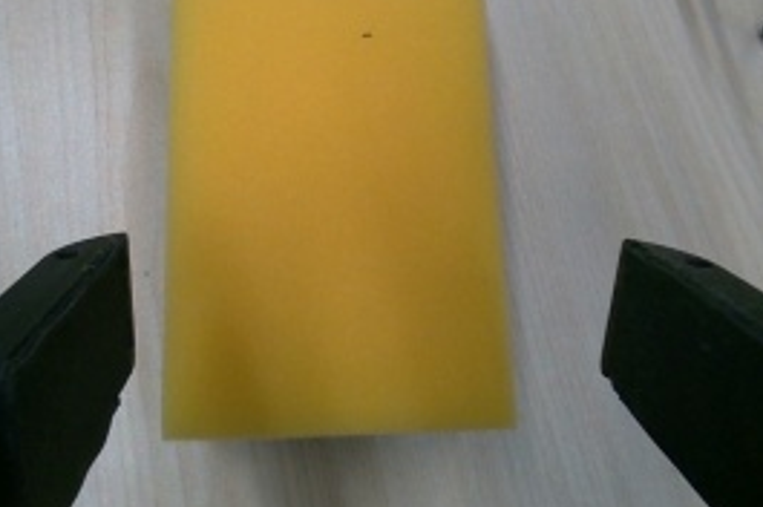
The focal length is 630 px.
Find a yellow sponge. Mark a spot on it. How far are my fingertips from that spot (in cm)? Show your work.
Where the fingertips would meet: pixel (356, 258), depth ≈ 11.2 cm
Yellow sponge: pixel (335, 326), depth ≈ 12.6 cm
Forward = object depth - fingertip depth = 12.6 - 11.2 = 1.4 cm
Right of the fingertips ≈ -0.3 cm
Down from the fingertips ≈ 1.5 cm
Distance = √(forward² + right² + down²) = √(1.4² + (-0.3)² + 1.5²) = 2.1 cm
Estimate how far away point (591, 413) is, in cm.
15.9
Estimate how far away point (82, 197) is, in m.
0.163
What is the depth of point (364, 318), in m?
0.126
